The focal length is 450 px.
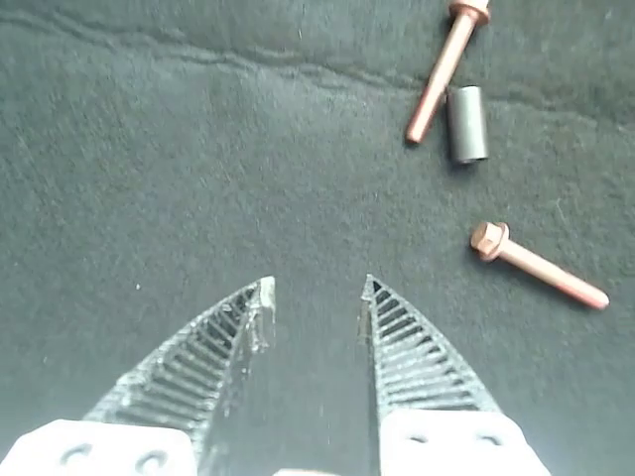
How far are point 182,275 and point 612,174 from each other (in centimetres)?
24.2

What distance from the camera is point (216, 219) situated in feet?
0.819

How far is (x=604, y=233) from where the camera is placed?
0.245 metres

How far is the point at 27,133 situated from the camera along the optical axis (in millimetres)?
254

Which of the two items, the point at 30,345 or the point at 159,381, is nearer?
the point at 159,381

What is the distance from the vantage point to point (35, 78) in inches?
9.92

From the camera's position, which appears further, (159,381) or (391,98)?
(391,98)

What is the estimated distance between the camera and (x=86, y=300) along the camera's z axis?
25.4 centimetres

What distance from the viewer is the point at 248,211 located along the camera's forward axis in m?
0.249

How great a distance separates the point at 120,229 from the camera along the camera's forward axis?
25.2 centimetres

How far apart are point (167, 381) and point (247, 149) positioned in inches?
6.88

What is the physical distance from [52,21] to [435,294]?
261 mm

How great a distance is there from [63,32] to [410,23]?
19.0 centimetres

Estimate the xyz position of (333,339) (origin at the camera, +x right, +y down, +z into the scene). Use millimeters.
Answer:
(14, 59, 250)

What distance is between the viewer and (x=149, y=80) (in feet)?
0.817

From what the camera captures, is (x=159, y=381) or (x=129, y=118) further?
(x=129, y=118)

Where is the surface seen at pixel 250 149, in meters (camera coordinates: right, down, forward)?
(-0.032, -0.046, 0.247)

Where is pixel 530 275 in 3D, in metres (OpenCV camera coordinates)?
(0.121, 0.023, 0.247)

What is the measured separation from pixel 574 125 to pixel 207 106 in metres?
0.200

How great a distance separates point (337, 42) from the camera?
243 mm

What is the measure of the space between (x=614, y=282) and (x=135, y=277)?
0.865ft
